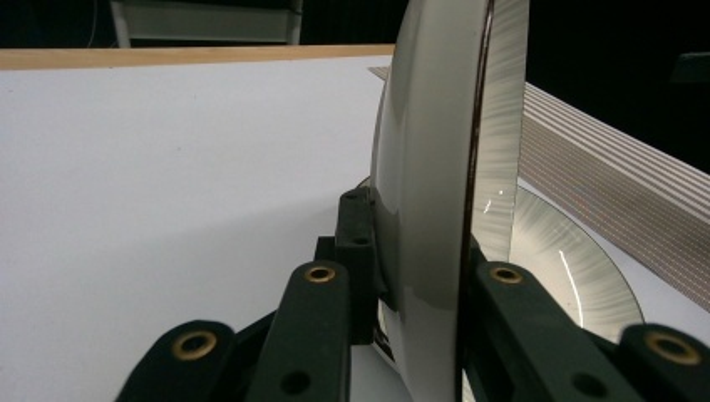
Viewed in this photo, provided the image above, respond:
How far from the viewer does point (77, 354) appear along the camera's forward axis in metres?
0.162

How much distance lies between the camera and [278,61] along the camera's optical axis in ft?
1.532

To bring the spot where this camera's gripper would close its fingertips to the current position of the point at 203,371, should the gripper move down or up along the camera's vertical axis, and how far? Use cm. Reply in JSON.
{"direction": "down", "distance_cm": 1.7}

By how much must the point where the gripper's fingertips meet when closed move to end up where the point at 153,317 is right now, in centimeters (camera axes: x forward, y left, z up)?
(6.9, 11.2, -5.1)

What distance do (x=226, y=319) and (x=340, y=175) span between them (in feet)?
0.510

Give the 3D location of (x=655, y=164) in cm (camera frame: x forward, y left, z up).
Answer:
(46.8, -39.0, 4.8)

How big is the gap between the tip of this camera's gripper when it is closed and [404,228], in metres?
0.041

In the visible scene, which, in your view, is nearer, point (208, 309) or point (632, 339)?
point (632, 339)

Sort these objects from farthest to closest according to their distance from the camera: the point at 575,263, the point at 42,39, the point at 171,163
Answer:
the point at 42,39, the point at 171,163, the point at 575,263

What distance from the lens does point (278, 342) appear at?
55 millimetres

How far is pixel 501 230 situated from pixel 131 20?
1.665 metres

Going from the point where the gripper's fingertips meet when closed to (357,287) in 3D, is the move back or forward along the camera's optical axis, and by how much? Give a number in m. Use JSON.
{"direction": "back", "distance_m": 0.033}

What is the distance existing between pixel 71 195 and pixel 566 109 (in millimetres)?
623

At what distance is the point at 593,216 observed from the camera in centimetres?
34.7

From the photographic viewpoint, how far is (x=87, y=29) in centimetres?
136.9

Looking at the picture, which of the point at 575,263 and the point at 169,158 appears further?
the point at 169,158

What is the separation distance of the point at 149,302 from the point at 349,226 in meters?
0.151

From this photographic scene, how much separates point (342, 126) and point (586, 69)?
2.292 feet

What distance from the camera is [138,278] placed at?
0.196 meters

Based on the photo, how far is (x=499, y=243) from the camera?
0.700 ft

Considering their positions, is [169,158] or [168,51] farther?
[168,51]

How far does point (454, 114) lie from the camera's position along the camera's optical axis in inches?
2.65

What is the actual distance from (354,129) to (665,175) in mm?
399

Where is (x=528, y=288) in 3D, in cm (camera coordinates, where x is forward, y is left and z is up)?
(7.0, -3.4, -1.7)

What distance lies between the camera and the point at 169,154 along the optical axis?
0.915 ft

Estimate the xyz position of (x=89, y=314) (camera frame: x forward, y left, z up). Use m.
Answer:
(0.176, 0.130, -0.055)

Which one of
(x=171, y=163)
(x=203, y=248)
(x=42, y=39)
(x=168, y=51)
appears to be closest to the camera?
(x=203, y=248)
